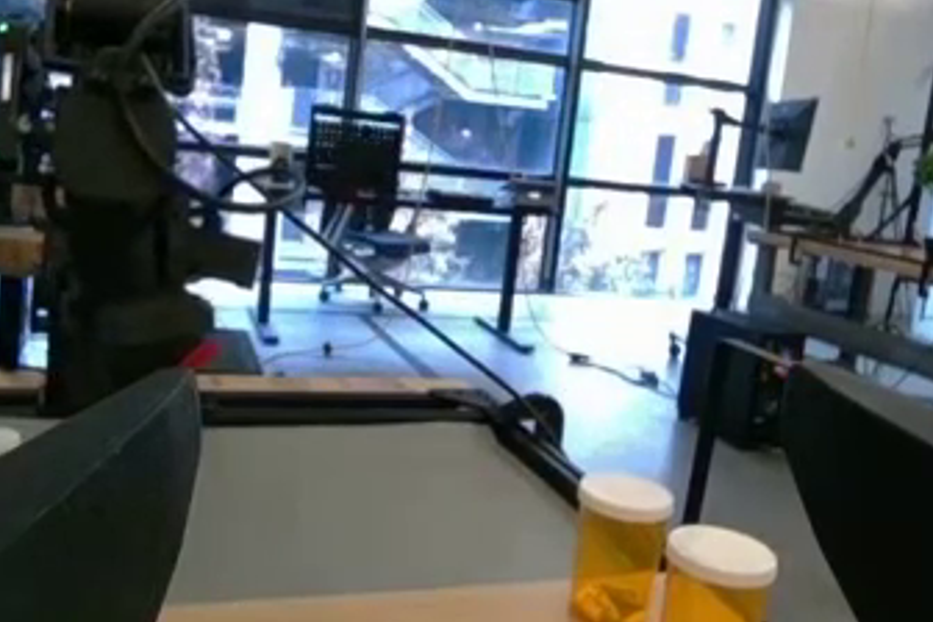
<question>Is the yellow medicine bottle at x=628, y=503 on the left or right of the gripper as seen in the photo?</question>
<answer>right</answer>
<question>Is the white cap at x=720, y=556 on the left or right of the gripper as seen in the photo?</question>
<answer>right</answer>
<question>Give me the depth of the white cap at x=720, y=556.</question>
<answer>~38.8 centimeters</answer>
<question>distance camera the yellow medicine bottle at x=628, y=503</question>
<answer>~42.8 centimeters</answer>
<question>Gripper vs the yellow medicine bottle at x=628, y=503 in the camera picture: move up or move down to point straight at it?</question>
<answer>down</answer>
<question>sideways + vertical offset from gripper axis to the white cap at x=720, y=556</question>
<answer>right 11.4 centimeters, down 19.8 centimeters</answer>
